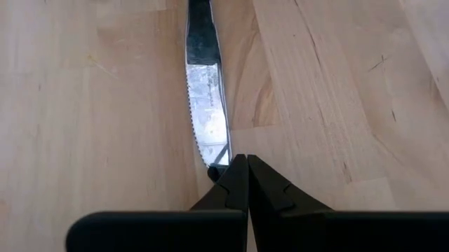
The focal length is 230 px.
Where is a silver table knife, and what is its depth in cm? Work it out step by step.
Position in the image: (203, 59)
Edges: (187, 86), (222, 82)
Size in pixels = √((222 - 187)² + (86 - 82)²) = 35 px
Physical size ≈ 2.0 cm
Distance = focal length · physical size / size in pixels = 230 · 2.0 / 35 = 13.1 cm
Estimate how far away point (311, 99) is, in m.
0.137
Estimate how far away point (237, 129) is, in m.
0.130
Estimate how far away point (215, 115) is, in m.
0.128
